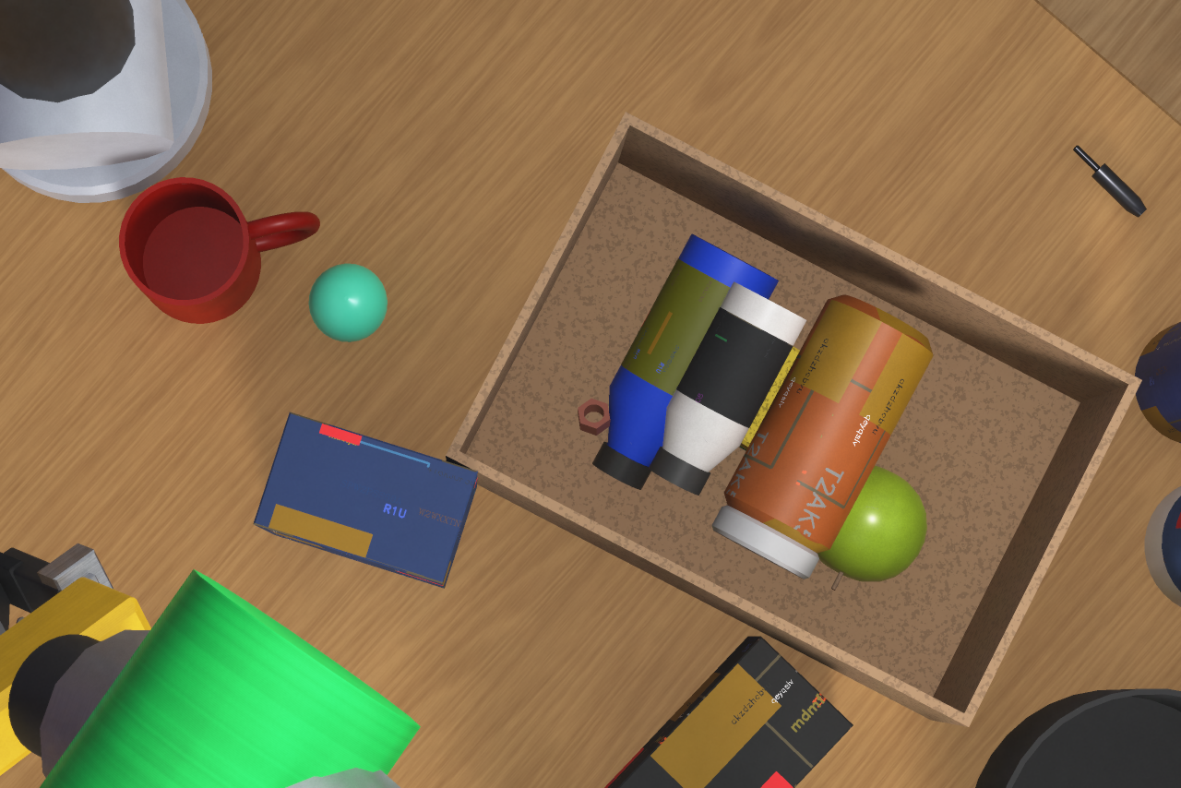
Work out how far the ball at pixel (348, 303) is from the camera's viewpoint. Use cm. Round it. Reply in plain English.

I'd say 154 cm.

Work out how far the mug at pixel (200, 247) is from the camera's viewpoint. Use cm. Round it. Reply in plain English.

I'd say 157 cm.

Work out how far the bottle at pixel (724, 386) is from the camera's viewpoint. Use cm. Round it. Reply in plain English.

I'd say 146 cm.

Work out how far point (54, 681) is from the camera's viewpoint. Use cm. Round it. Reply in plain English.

I'd say 119 cm.

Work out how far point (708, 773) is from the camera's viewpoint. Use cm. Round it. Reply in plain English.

I'd say 149 cm.

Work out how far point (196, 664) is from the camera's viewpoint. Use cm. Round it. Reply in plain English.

I'd say 109 cm.

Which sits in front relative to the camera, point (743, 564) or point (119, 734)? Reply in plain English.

Looks like point (119, 734).

